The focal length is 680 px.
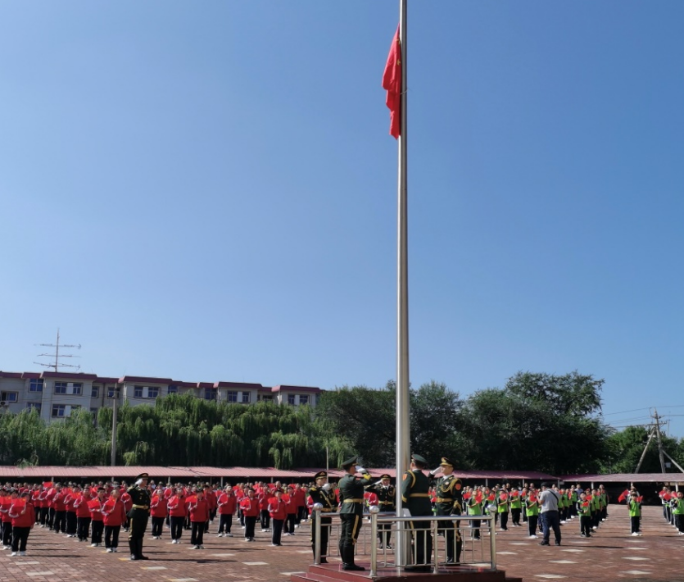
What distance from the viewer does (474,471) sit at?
4890 cm

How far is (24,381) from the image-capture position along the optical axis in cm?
6258

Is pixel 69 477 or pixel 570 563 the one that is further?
pixel 69 477

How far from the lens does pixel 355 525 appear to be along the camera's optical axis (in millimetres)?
10117

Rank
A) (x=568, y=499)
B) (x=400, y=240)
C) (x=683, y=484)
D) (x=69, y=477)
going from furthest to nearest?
(x=683, y=484) → (x=69, y=477) → (x=568, y=499) → (x=400, y=240)

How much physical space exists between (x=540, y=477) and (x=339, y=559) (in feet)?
128

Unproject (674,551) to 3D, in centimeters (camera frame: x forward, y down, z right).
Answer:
(1580, 602, 769)

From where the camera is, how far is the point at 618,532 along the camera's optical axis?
75.3 ft

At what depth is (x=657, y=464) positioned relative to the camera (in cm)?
6774

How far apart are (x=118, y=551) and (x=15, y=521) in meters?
2.40

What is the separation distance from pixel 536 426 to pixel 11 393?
4635 cm

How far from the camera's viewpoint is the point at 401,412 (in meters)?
10.5

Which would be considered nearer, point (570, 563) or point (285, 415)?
point (570, 563)

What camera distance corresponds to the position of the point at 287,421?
47247mm

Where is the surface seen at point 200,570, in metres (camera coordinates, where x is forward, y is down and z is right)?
(12.00, 4.93, -2.49)

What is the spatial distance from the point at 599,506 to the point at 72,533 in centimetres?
1738

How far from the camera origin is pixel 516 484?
1850 inches

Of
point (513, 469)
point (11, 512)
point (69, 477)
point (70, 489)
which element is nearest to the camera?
point (11, 512)

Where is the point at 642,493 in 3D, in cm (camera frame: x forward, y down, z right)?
(4456, 1318, 1960)

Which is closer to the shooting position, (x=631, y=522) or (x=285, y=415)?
(x=631, y=522)

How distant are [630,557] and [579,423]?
42.0 meters

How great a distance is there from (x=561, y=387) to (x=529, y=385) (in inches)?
118

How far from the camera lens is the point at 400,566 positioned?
31.3 ft
